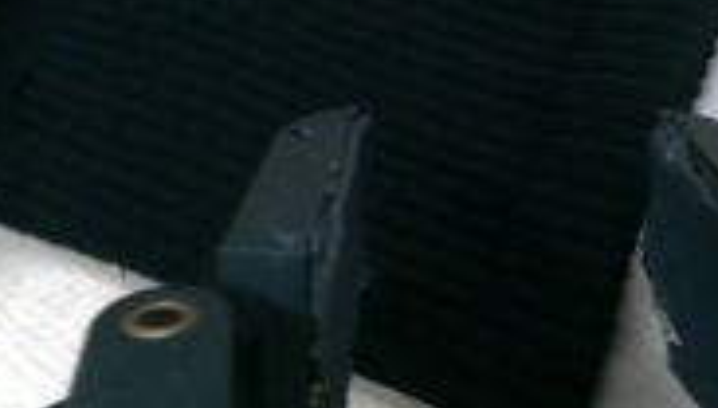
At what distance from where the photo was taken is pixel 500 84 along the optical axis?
118 millimetres

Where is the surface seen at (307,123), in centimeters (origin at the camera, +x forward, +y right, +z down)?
(9.5, -0.5, -0.9)

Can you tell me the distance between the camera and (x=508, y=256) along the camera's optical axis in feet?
0.347

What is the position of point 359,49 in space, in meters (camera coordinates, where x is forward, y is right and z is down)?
(0.126, 0.000, -0.023)

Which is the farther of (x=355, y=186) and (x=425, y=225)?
(x=425, y=225)

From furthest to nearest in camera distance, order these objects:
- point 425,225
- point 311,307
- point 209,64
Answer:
point 209,64 → point 425,225 → point 311,307

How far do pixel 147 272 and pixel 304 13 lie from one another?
0.149 feet

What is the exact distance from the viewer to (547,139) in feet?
0.370

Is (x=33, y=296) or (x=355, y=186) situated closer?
(x=355, y=186)

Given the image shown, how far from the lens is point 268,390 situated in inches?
2.99

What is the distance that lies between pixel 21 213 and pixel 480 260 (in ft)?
0.238

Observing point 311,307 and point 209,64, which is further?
point 209,64

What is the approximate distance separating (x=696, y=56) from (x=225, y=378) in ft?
0.286

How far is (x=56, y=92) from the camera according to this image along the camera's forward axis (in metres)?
0.135

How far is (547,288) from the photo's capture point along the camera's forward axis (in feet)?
0.360

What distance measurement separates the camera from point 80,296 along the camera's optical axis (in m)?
0.131

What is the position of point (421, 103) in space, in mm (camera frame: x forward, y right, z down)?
(119, 9, -14)

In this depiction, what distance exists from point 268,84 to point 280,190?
49mm

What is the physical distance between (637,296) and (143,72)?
3.17 inches

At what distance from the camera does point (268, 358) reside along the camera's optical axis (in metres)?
0.075

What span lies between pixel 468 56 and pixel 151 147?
4.8 cm

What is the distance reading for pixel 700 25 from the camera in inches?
4.92

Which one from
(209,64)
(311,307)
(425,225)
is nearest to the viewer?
(311,307)
